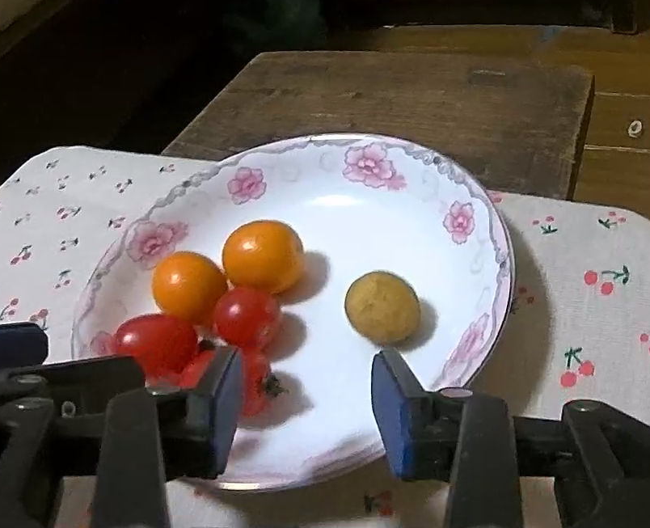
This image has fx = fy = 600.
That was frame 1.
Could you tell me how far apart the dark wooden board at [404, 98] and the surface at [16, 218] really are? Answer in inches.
roughly 11.1 inches
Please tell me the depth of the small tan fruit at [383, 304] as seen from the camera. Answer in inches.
roughly 8.8 inches
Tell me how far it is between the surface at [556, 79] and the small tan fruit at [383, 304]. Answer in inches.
roughly 9.4 inches
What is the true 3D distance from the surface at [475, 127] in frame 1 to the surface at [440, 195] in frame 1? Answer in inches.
roughly 4.4 inches
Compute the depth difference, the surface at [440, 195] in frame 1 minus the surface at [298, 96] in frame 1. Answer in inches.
roughly -6.4 inches
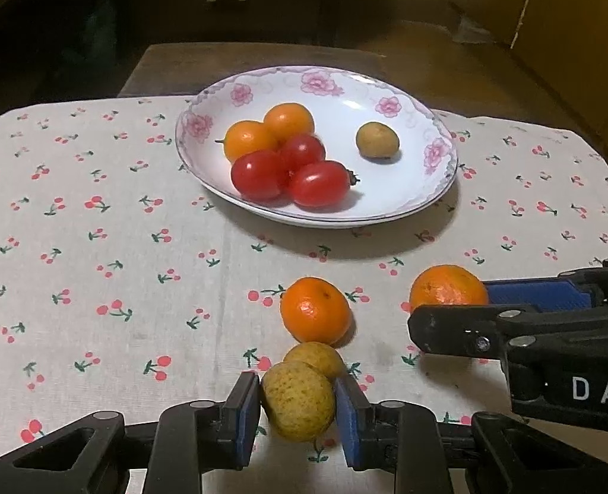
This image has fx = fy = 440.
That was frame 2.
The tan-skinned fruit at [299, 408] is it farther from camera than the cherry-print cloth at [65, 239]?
no
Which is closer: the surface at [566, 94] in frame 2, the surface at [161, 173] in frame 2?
the surface at [161, 173] in frame 2
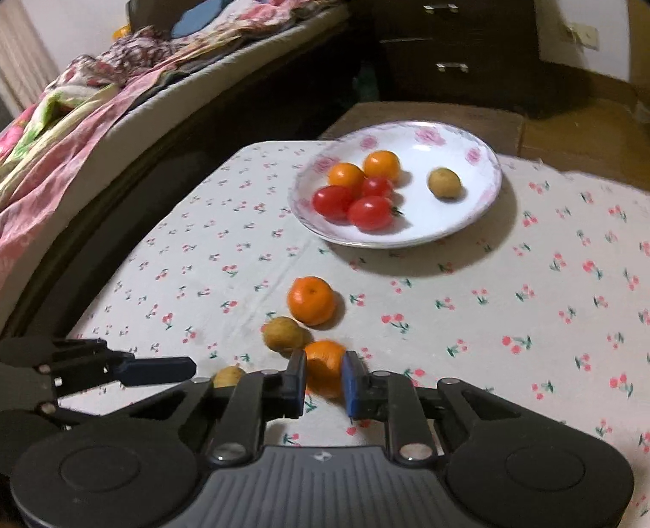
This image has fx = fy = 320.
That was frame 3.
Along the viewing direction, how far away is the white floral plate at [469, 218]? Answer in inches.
roughly 7.7 inches
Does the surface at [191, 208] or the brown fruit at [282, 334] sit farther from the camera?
the surface at [191, 208]
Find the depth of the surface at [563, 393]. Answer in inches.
roughly 5.3 inches
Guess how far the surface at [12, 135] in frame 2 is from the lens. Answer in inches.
roughly 12.3 inches
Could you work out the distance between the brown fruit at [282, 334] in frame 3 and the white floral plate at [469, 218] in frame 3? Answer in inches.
roughly 5.7 inches
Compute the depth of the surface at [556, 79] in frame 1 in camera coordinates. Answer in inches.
roughly 14.5 inches
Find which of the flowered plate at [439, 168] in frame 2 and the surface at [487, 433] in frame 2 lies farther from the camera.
the flowered plate at [439, 168] in frame 2
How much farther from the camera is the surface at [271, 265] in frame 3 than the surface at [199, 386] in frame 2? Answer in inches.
3.3 inches
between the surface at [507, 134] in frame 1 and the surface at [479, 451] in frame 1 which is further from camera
the surface at [507, 134] in frame 1
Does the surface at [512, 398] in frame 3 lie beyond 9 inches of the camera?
no
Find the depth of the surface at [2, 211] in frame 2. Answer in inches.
roughly 9.9 inches
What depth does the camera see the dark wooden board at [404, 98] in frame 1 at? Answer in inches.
roughly 15.5 inches
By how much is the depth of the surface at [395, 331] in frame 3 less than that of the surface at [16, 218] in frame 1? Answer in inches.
7.1 inches
